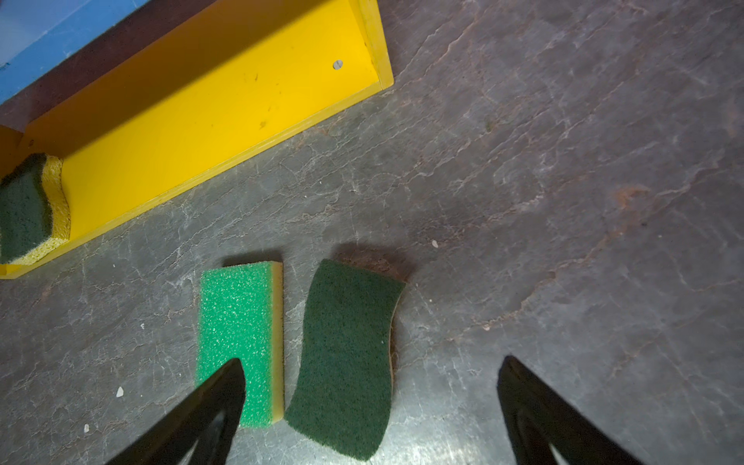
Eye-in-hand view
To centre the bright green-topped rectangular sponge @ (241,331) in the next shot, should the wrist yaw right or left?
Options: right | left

left

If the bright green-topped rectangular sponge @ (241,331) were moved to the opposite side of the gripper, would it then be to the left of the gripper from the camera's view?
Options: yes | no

no

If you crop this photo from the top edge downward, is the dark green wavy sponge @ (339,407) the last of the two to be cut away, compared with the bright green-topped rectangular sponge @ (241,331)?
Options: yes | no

yes

